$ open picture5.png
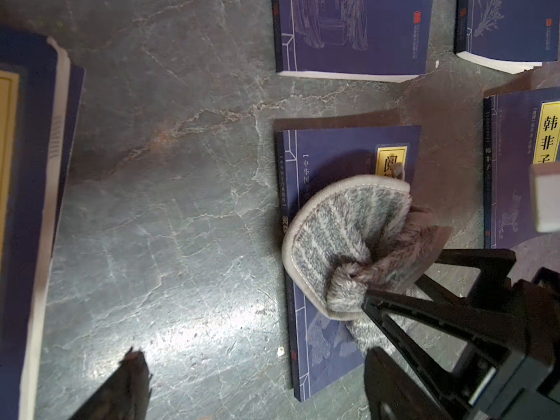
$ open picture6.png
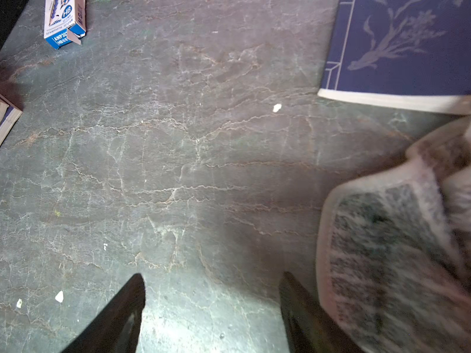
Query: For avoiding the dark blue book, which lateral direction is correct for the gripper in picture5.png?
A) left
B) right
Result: A
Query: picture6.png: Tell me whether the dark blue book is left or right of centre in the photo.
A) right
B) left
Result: A
